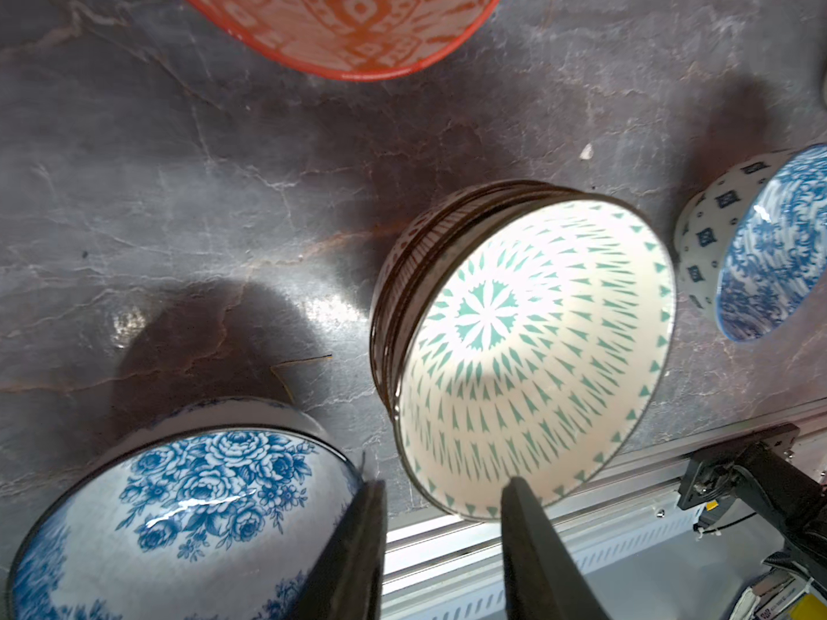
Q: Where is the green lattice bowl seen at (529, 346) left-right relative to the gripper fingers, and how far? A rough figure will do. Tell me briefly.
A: Best guess: 42 millimetres to the right.
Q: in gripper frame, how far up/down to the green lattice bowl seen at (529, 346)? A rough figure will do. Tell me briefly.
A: It's 27 millimetres down.
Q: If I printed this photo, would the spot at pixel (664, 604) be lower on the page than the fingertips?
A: Yes.
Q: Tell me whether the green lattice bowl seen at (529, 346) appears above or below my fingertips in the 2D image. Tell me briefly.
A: In the 2D image, the green lattice bowl seen at (529, 346) is above the fingertips.
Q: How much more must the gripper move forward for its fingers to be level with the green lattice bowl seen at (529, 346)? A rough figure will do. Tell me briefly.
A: Still 94 millimetres.
